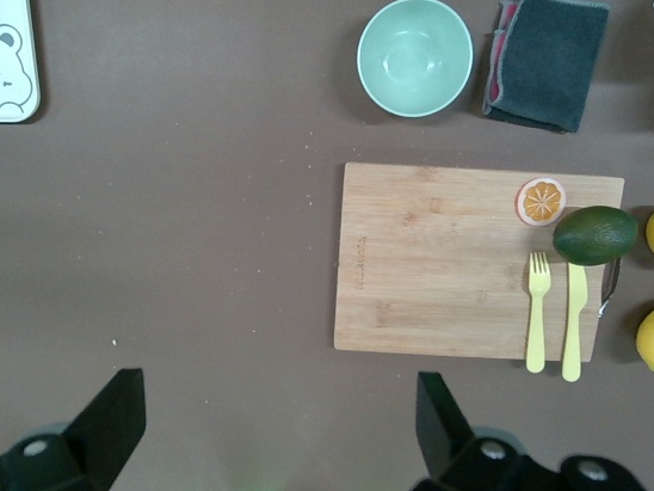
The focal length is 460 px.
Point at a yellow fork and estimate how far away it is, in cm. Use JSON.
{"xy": [538, 311], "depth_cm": 56.7}
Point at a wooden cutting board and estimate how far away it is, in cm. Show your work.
Location: (444, 261)
Opposite edges: (473, 356), (483, 170)
Apparent size = sqrt((483 - 473)**2 + (356 - 170)**2) = 186 px
Real size ~ 23.6 cm
Depth = focal length * real size / apparent size = 460 * 23.6 / 186 = 58.4 cm
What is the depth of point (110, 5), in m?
0.53
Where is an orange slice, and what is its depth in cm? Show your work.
Location: (541, 201)
Opposite edges: (516, 201), (566, 201)
Apparent size = 566 - 516 = 50 px
Real size ~ 5.9 cm
Depth = focal length * real size / apparent size = 460 * 5.9 / 50 = 54.3 cm
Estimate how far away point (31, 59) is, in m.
0.54
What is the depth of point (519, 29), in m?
0.50
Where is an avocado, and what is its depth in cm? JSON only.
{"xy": [596, 234], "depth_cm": 49.2}
